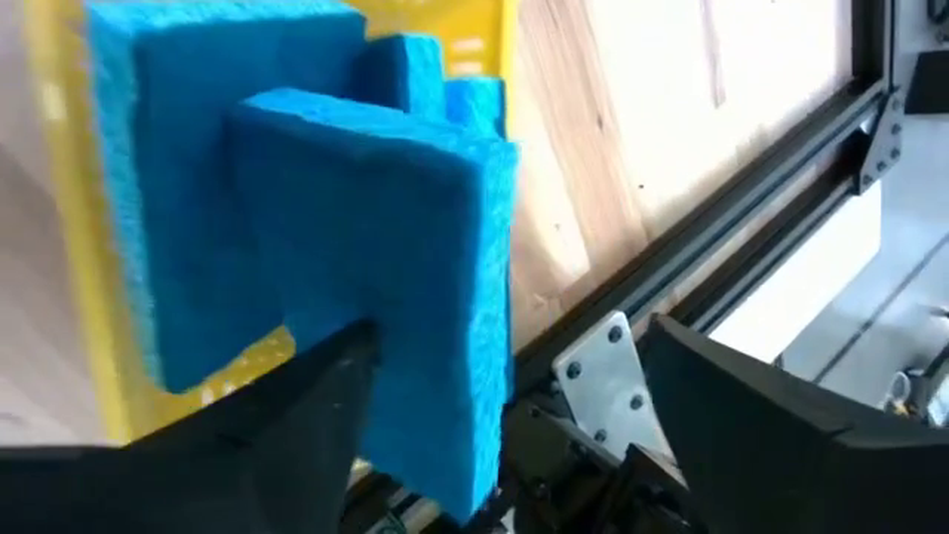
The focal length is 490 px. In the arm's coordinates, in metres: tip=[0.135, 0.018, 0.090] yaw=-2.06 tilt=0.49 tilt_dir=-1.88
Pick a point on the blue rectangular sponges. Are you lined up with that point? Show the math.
Blue rectangular sponges: pixel (321, 223)
Going straight down, the gripper lands at: (375, 244)
Gap right in the image: about -0.038 m
Gap up in the image: about 0.029 m
Image right, in the arm's axes = (cos(yaw), sin(yaw)) = (cos(-2.06), sin(-2.06)) = (-0.470, -0.883)
Image up, in the arm's axes = (-sin(yaw), cos(yaw)) = (0.883, -0.470)
Move = gap right * image right + gap up * image up = -0.038 * (-0.470, -0.883) + 0.029 * (0.883, -0.470) = (0.043, 0.020) m
New position = tip + move = (0.135, 0.018) + (0.043, 0.020) = (0.178, 0.038) m
Length of the move = sqrt(0.043^2 + 0.020^2) = 0.047 m
Lined up (within 0.02 m)? 0.047 >= 0.02, so no
